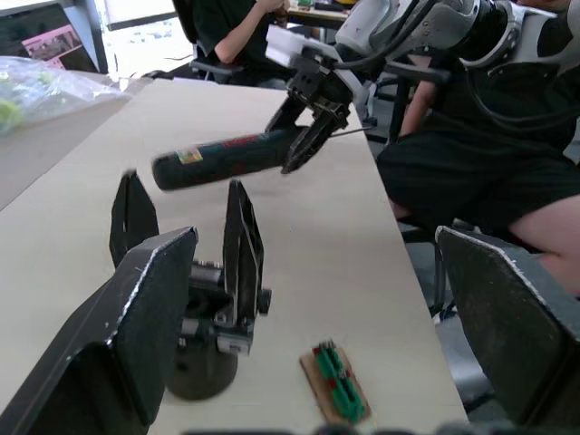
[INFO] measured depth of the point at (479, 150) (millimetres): 877
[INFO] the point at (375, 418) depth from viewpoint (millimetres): 212
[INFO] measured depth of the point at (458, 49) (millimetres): 365
